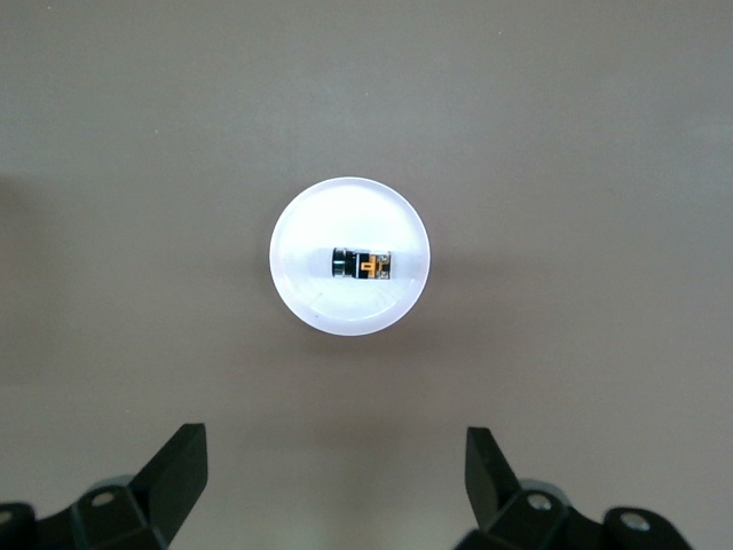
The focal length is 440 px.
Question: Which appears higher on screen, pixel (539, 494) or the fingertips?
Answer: the fingertips

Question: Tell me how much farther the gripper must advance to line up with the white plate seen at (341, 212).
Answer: around 0.363 metres

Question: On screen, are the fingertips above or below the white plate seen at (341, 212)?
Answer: below

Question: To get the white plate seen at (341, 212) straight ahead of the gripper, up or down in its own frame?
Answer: up

